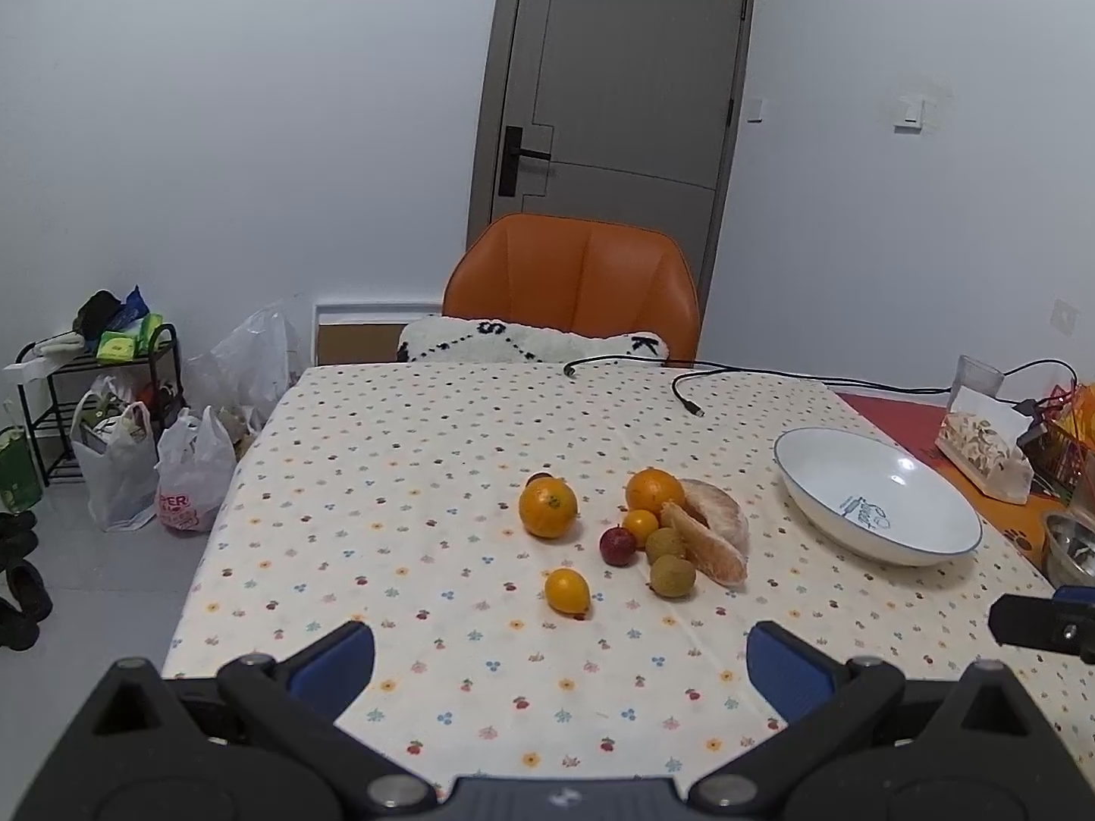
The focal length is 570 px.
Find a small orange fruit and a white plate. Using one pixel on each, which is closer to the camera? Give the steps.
Small orange fruit: pixel (546, 503), depth ~ 36.3 cm
White plate: pixel (862, 490), depth ~ 48.8 cm
Comparison: 36.3 < 48.8
Closer to the camera: small orange fruit
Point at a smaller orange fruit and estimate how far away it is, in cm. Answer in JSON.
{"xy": [638, 521], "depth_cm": 37.6}
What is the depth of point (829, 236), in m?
1.317
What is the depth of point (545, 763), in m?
0.232
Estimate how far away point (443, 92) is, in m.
1.399
